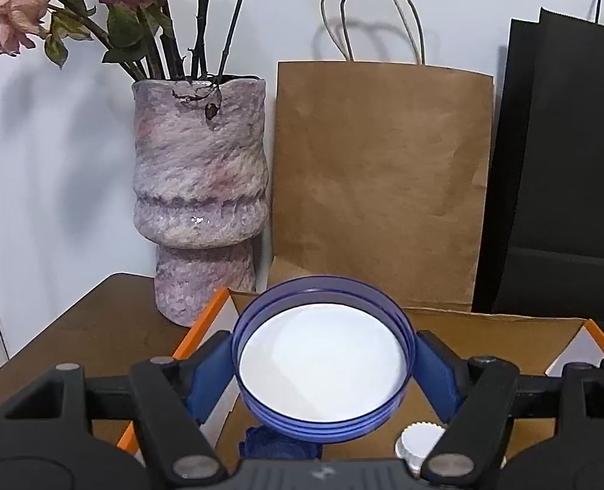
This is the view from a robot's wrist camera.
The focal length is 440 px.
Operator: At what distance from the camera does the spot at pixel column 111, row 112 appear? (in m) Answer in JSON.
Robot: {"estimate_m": 0.486}
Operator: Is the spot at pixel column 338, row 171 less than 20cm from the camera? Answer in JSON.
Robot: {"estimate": false}
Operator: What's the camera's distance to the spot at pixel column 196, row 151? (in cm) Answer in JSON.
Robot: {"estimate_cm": 34.6}
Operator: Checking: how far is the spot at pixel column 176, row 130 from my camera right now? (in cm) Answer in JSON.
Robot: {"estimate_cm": 33.8}
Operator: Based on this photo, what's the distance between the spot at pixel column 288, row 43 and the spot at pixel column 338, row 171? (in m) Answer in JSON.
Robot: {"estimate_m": 0.151}
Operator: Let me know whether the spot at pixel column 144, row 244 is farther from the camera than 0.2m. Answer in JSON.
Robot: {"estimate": true}
